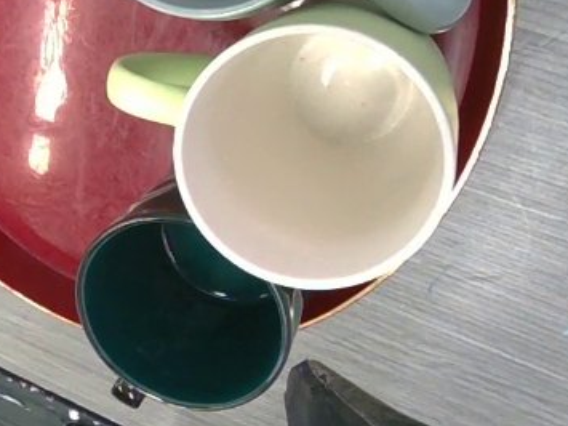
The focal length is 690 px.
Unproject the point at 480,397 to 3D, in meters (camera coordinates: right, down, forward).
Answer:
(0.093, 0.090, 0.354)

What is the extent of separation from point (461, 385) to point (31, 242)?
23.7 cm

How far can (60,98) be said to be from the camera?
0.335 meters

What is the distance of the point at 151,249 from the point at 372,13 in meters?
0.157

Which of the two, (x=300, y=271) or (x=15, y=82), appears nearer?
(x=300, y=271)

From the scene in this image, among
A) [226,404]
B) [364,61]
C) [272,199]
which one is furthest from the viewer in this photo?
[364,61]

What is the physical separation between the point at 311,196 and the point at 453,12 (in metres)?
0.077

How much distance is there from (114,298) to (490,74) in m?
0.169

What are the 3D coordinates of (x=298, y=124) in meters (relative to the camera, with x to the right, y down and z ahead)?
(0.004, -0.036, 0.300)

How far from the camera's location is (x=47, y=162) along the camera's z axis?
0.350 meters

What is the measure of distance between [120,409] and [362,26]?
11.79 inches

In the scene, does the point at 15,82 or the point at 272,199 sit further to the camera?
the point at 15,82

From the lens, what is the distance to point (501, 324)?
33.7cm

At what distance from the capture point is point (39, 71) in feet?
1.086

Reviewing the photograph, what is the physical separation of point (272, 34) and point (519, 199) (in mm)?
155

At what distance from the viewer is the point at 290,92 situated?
0.987 feet

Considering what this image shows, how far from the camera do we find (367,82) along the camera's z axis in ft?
0.985

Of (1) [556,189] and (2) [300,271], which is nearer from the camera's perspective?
(2) [300,271]

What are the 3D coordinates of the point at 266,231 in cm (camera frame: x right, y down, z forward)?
(-0.7, 0.6, 24.0)

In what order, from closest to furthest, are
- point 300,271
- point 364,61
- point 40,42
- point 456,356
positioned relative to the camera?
1. point 300,271
2. point 364,61
3. point 40,42
4. point 456,356

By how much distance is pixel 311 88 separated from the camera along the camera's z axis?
305 millimetres

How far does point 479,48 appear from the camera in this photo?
0.935 feet

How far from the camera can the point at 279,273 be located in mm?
230
